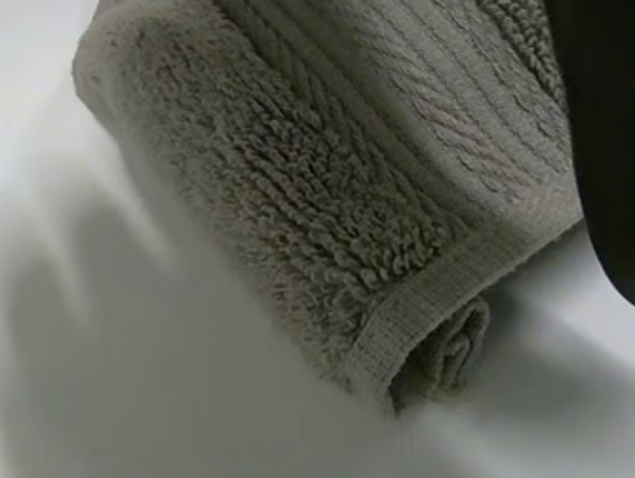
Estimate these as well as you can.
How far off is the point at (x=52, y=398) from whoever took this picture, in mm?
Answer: ~160mm.
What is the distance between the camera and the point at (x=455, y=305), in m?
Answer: ~0.103m.
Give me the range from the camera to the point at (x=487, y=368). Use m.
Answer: ~0.127m.
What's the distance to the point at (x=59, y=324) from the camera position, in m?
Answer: ~0.178m.
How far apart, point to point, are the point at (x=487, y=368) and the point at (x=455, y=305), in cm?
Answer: ~2.8cm.
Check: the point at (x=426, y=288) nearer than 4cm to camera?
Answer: No.
